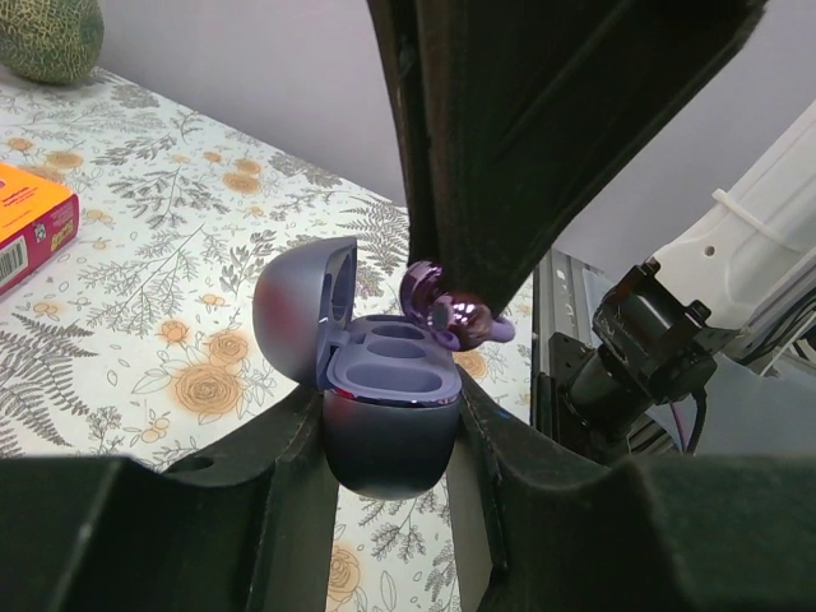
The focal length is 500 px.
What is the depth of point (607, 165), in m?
0.104
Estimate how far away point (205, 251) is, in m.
0.433
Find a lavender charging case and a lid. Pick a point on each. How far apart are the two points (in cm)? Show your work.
Lavender charging case: pixel (389, 383), depth: about 9.8 cm
Lid: pixel (304, 290), depth: about 8.8 cm
Difference across the image: about 2.3 cm
Depth difference = 9.8 - 8.8 = 1.0 cm
Straight-line distance = sqrt(difference across the image^2 + depth difference^2) = sqrt(2.3^2 + 1.0^2) = 2.5 cm
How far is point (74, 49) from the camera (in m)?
0.508
